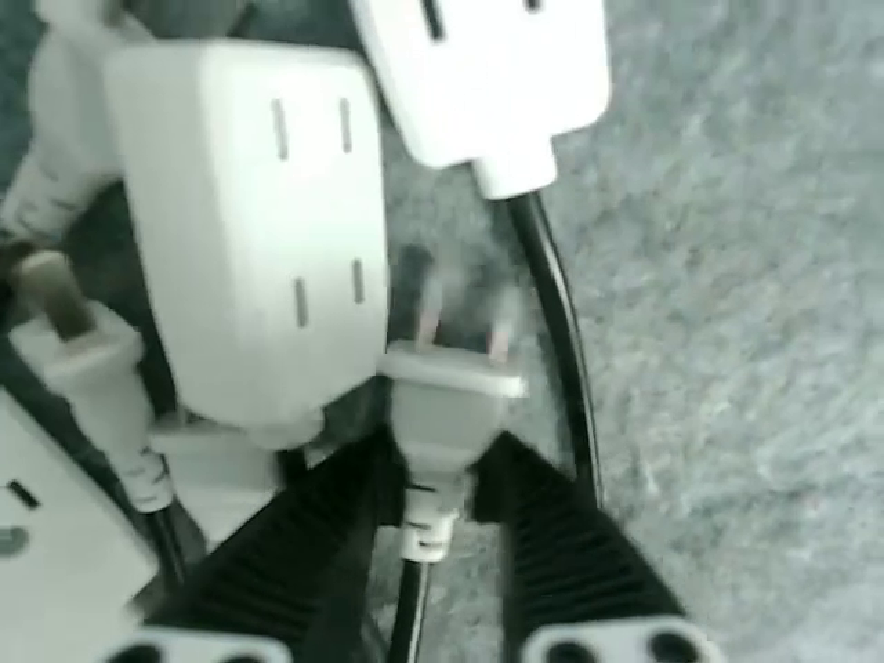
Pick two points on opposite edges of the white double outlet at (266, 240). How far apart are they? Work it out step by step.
Actual size: about 4.9 cm
Endpoints: (230, 40), (299, 415)
Apparent size = sqrt((299 - 230)^2 + (415 - 40)^2) = 381 px
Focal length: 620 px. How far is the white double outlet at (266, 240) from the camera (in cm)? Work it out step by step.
Depth = focal length * actual size / apparent size = 620 * 4.9 / 381 = 8.0 cm
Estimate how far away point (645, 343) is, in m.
0.11
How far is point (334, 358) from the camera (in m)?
0.09
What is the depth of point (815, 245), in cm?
10.5
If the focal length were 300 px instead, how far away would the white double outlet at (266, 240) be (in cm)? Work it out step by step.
Depth = focal length * actual size / apparent size = 300 * 4.9 / 381 = 3.9 cm
